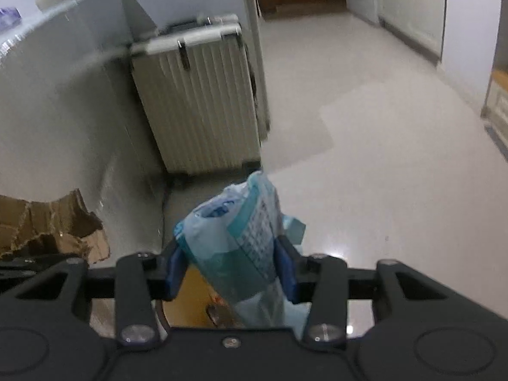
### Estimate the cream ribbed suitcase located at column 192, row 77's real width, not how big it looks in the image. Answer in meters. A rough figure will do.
0.34

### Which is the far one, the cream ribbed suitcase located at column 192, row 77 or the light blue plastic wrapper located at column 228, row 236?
cream ribbed suitcase

